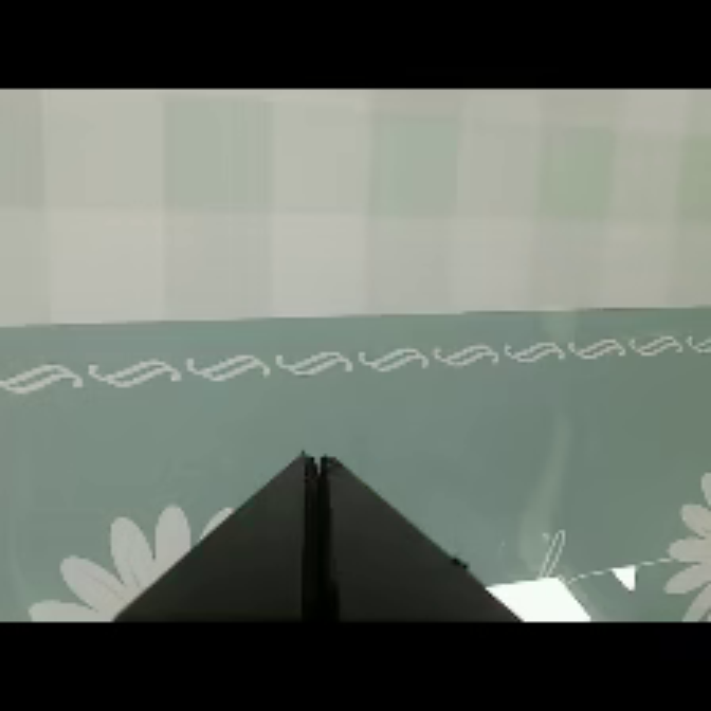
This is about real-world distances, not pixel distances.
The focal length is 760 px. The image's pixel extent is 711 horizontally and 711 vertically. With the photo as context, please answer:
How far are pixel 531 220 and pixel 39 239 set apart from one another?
199 mm

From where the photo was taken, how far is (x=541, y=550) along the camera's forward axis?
365 mm

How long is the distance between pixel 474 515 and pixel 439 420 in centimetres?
5.0

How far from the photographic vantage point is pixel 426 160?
1.004 feet

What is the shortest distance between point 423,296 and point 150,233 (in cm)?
11.4

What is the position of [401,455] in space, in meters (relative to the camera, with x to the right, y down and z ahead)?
(0.030, 0.038, 0.327)

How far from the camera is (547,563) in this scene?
1.206 ft

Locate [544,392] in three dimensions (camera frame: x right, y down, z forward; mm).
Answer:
(97, 11, 349)

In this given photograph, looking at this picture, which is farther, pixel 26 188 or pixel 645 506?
pixel 645 506

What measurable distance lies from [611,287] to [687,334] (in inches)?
2.14

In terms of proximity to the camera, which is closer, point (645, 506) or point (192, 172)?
point (192, 172)

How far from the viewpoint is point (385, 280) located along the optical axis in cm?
31.0

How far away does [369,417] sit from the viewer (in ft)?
1.04

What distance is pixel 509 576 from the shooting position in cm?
36.0

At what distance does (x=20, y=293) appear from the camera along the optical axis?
260 millimetres

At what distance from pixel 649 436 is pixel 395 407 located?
0.14 meters

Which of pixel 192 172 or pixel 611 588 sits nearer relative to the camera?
pixel 192 172

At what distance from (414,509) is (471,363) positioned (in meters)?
0.07

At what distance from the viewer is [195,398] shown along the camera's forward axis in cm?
28.9

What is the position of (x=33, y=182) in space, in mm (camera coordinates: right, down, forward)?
(-100, -62, 255)

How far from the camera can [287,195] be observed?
0.944ft
